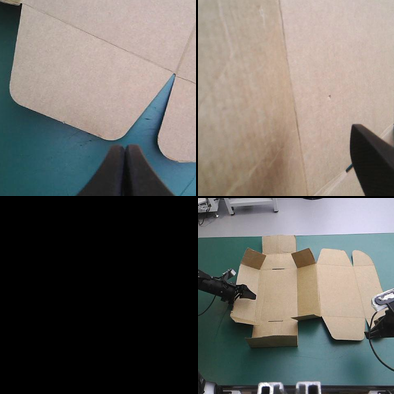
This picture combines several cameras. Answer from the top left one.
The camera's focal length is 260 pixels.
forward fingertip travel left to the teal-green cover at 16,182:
12.9cm
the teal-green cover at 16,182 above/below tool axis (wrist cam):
11.4cm down
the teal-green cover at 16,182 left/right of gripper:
left
